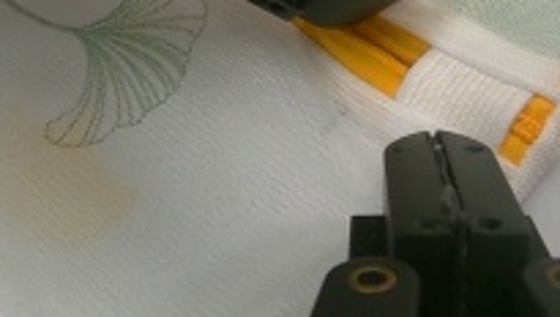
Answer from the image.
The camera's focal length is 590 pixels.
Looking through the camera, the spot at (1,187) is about 0.158 m away.
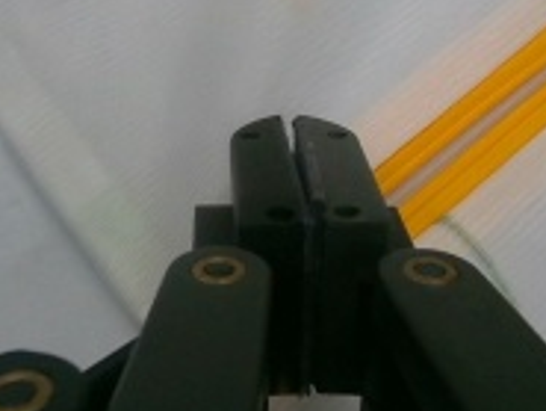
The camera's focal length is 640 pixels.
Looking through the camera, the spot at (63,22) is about 0.120 m away.
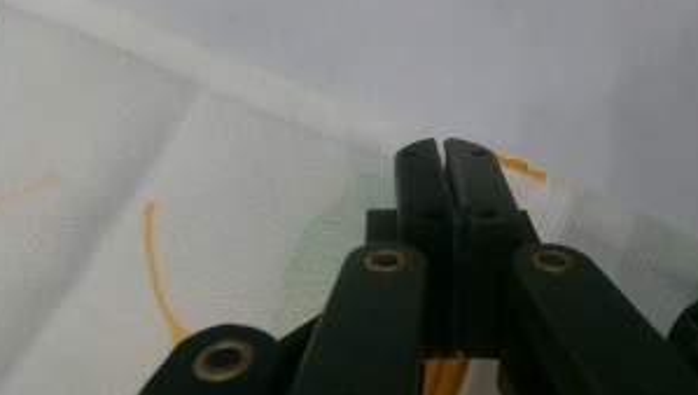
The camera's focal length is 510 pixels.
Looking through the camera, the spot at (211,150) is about 0.119 m away.
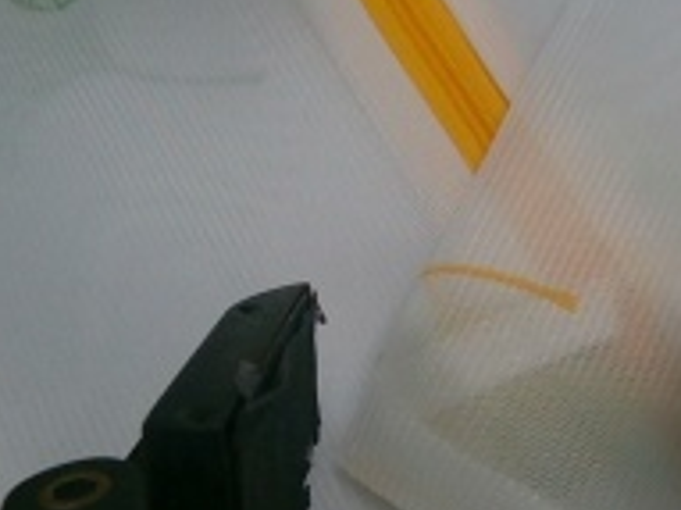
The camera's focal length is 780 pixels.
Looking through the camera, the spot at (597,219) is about 0.120 m away.
